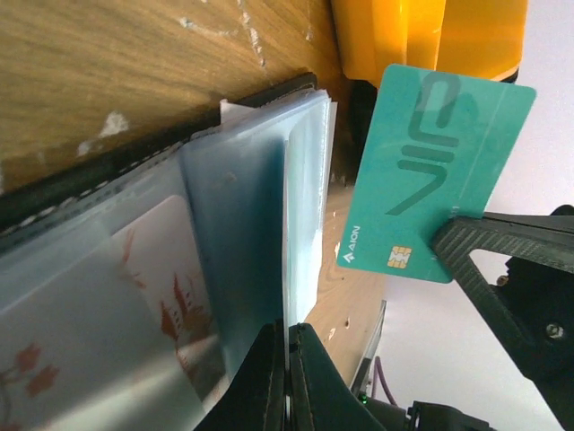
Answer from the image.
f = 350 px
Seen from the camera, the teal card near (431, 171) lies at a depth of 13.5 cm.
Seen from the camera, the point at (240, 306) lies at a depth of 10.5 cm.
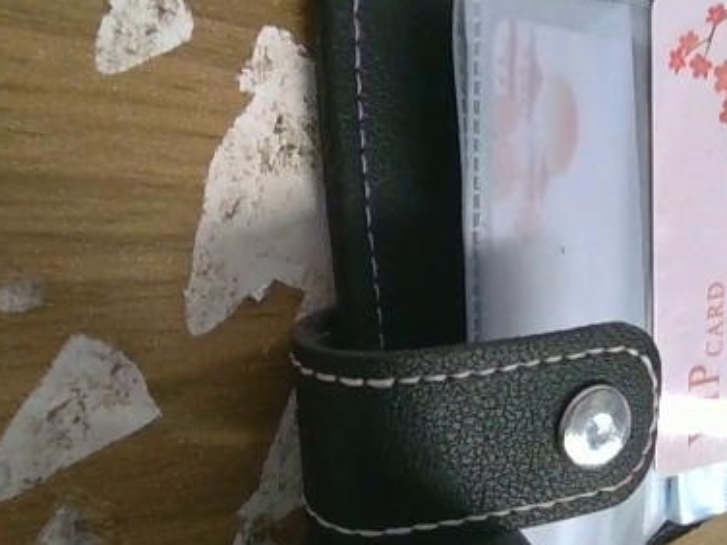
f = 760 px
Seen from the camera, the snap strap near (468, 439) lies at a depth of 7.6 cm.
Seen from the camera, the point at (41, 362) lies at a depth of 7.2 cm.
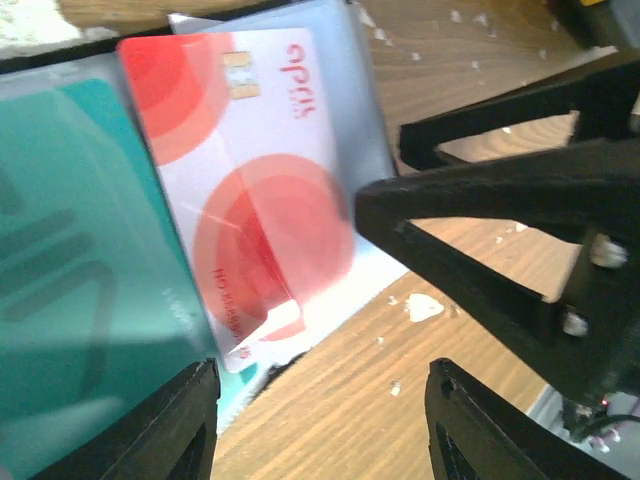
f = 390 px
Seen from the camera, the red-and-white card near (249, 220) lies at a depth of 10.8 cm.
Seen from the camera, the teal card near (70, 290) lies at a depth of 8.3 cm.
